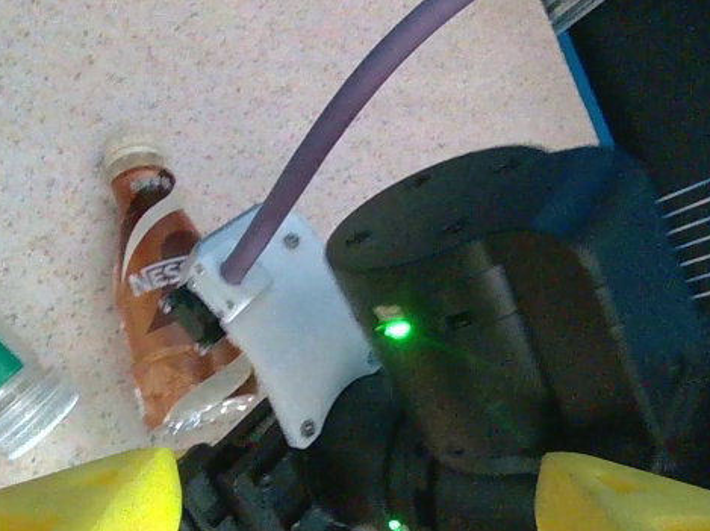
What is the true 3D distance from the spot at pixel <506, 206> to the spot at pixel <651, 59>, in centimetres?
62 cm

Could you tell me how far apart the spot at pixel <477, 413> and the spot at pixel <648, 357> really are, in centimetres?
4 cm

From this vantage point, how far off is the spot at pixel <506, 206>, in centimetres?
12 cm

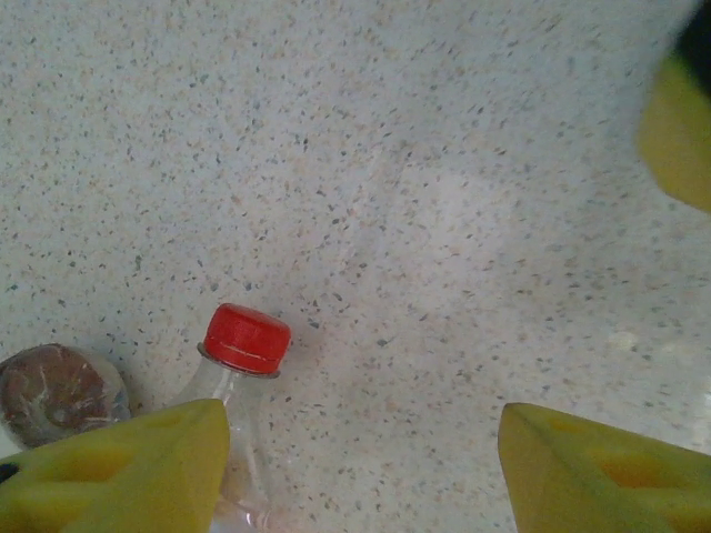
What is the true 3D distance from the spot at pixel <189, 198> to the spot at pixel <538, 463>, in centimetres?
19 cm

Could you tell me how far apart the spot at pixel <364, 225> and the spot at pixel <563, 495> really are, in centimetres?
14 cm

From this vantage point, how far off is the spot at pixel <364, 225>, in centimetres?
20 cm

